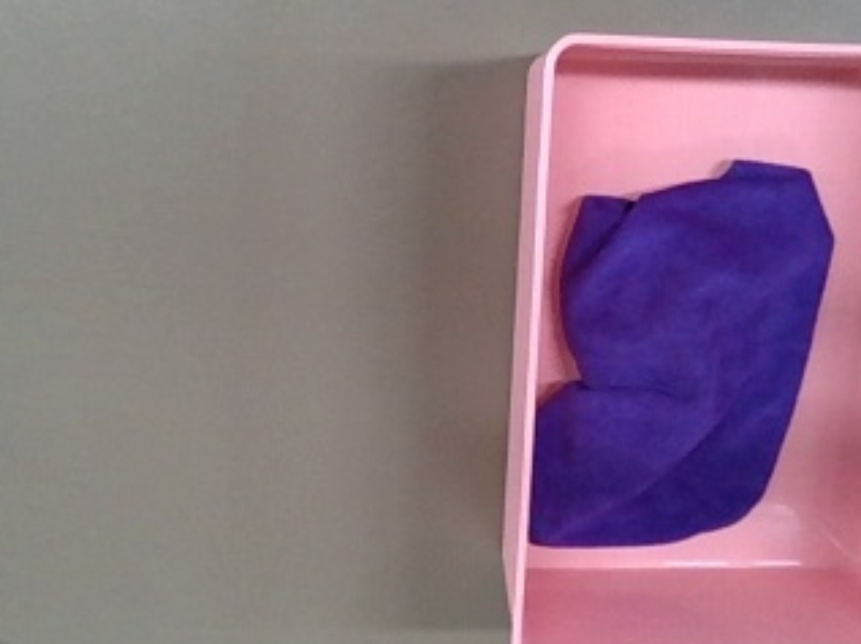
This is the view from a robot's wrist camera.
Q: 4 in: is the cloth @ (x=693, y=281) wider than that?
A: Yes.
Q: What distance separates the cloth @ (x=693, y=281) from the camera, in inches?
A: 22.3 in or so.
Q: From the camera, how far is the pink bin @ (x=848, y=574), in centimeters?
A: It's about 62.9 cm away.
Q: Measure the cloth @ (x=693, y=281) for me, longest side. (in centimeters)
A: close to 21.0 cm
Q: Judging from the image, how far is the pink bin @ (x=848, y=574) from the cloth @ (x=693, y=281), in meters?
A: Around 0.218 m, point to point.
